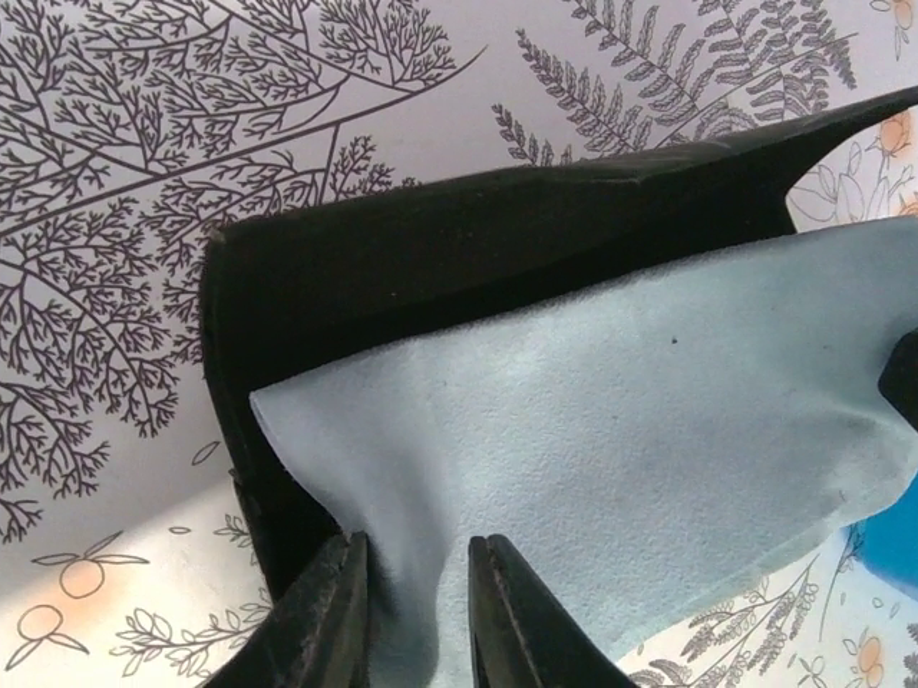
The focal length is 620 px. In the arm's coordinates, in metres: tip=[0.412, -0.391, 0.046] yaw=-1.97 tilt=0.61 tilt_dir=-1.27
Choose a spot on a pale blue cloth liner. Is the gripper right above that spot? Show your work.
Pale blue cloth liner: at (650, 426)
Where the gripper would land: (410, 560)
Gap right in the image ≈ 0.052 m
Gap up in the image ≈ 0.016 m
Image right, in the arm's axes = (cos(yaw), sin(yaw)) = (cos(-1.97), sin(-1.97)) = (-0.389, -0.921)
Image up, in the arm's axes = (-sin(yaw), cos(yaw)) = (0.921, -0.389)
Move = gap right × image right + gap up × image up = 0.052 × (-0.389, -0.921) + 0.016 × (0.921, -0.389) = (-0.005, -0.054) m
New position = tip + move = (0.412, -0.391) + (-0.005, -0.054) = (0.407, -0.445) m
Distance to move = √((-0.005)² + (-0.054)²) = 0.054 m
Lined up (within 0.02 m)? 0.054 ≥ 0.02, so no
